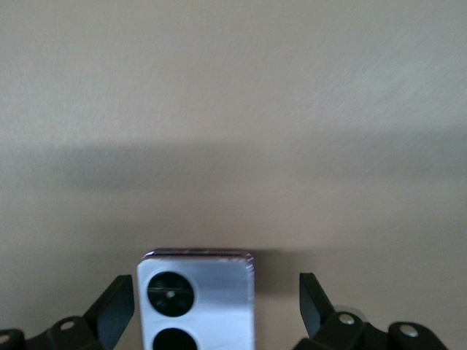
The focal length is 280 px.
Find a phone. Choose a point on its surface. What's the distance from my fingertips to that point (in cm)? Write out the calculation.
Where the fingertips would meet: pixel (216, 278), depth ~ 16.4 cm
Phone: pixel (197, 292), depth ~ 16.9 cm
Forward = object depth - fingertip depth = 16.9 - 16.4 = 0.5 cm
Right of the fingertips ~ -1.2 cm
Down from the fingertips ~ 1.0 cm
Distance = sqrt(forward**2 + right**2 + down**2) = sqrt(0.5**2 + (-1.2)**2 + 1.0**2) = 1.6 cm
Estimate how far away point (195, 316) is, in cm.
17.2
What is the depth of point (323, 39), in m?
0.159
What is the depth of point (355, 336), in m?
0.094
